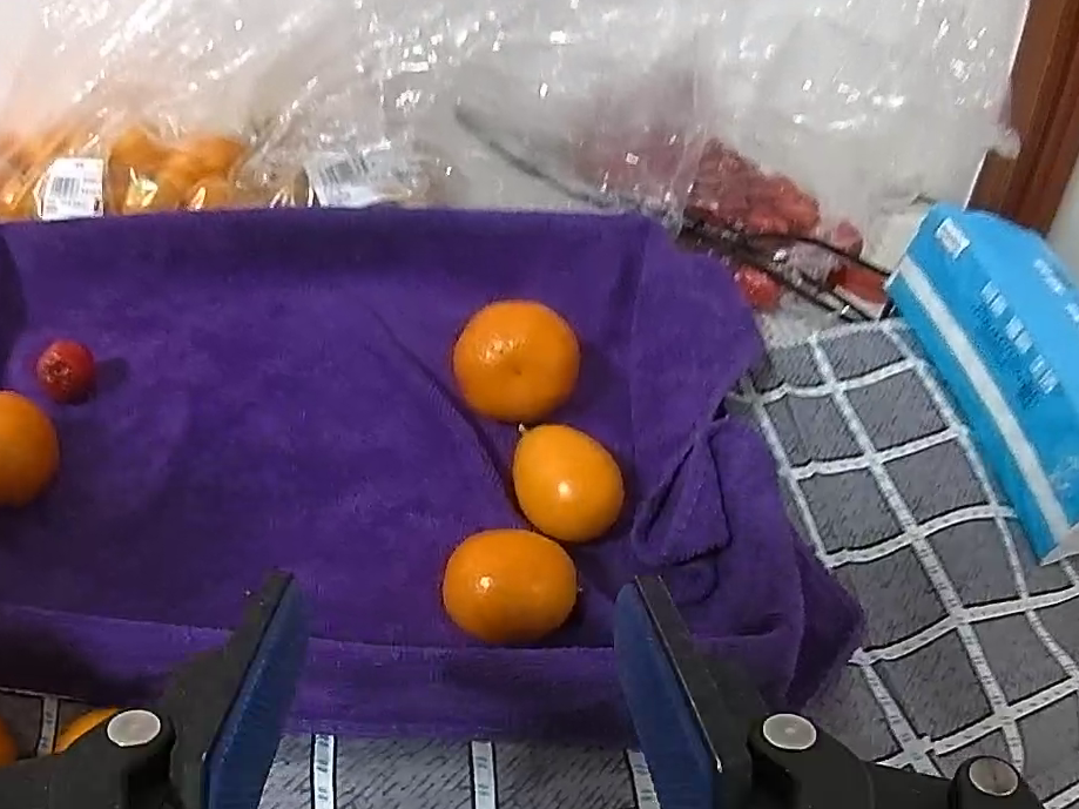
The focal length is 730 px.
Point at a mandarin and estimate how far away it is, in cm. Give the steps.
Position in the image: (516, 352)
Endpoints: (452, 362), (579, 362)
Size in the image = 579 - 452 = 127 px
True size: about 4.3 cm
Depth = focal length * true size / size in the image = 730 * 4.3 / 127 = 24.7 cm
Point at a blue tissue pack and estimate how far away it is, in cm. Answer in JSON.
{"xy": [1057, 399], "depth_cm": 20.1}
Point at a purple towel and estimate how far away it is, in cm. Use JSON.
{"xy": [274, 410], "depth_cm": 26.0}
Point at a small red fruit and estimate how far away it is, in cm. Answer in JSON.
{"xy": [66, 368], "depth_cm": 25.0}
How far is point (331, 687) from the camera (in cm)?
16.7
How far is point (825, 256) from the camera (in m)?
0.324
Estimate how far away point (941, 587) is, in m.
0.201
